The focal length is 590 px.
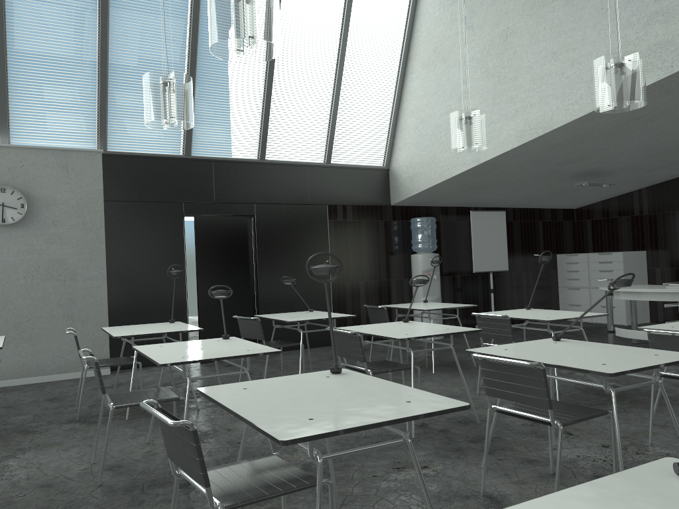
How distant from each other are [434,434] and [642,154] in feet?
17.8

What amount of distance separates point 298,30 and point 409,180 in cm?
251

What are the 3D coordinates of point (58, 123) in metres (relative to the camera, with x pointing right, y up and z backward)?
(-3.15, 1.47, -6.59)

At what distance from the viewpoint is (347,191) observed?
841 cm

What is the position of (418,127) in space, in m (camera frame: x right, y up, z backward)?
(1.09, 1.76, -8.16)

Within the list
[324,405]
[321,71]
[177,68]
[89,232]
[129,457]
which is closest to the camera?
[324,405]

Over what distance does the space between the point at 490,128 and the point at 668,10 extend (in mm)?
2228

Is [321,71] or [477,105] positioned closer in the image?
[477,105]

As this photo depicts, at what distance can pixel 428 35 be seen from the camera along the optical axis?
7958 mm

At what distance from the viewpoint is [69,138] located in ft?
21.9

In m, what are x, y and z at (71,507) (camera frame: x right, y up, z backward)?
(-1.33, -1.26, -2.92)

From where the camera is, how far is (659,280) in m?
9.35

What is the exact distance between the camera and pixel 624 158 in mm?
7572

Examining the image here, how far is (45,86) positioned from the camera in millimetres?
6421

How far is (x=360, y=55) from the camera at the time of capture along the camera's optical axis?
8.07 metres

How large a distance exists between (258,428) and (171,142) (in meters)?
6.01

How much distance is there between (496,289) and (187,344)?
6.83m

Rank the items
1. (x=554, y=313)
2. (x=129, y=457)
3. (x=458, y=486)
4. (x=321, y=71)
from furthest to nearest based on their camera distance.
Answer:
(x=321, y=71)
(x=554, y=313)
(x=129, y=457)
(x=458, y=486)

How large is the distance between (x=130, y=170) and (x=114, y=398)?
415cm

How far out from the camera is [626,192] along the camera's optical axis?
977 cm

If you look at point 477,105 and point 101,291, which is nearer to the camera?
point 101,291

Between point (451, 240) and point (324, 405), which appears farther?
point (451, 240)

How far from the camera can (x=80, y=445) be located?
395 centimetres
